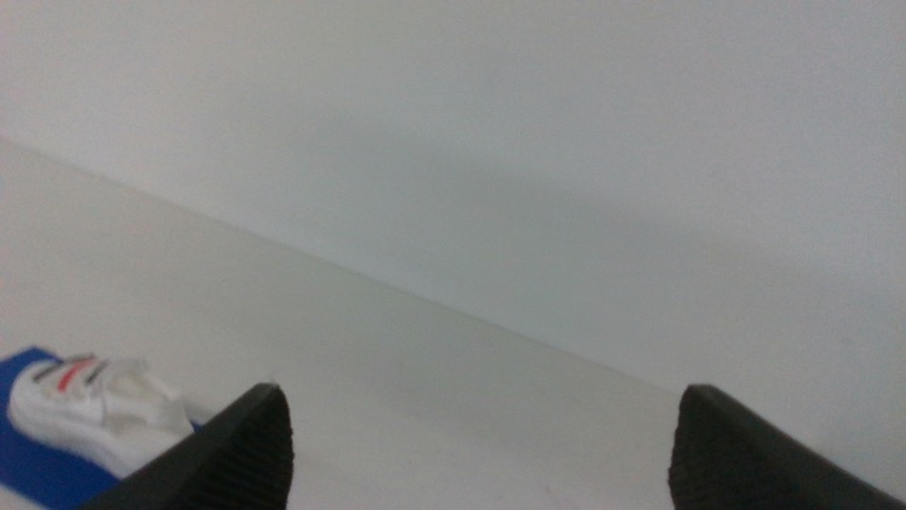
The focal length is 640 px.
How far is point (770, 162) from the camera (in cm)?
54.5
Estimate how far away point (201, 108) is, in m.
0.697
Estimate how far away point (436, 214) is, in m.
0.657
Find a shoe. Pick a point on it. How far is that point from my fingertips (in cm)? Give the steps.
Where the fingertips would meet: pixel (488, 424), depth: about 11.9 cm
Shoe: pixel (92, 408), depth: about 34.4 cm
Ahead = object depth - fingertip depth = 34.4 - 11.9 = 22.5 cm
Right of the fingertips: about -19.9 cm
Down from the fingertips: about 5.1 cm
Straight-line distance = sqrt(ahead^2 + right^2 + down^2) = sqrt(22.5^2 + (-19.9)^2 + 5.1^2) = 30.5 cm
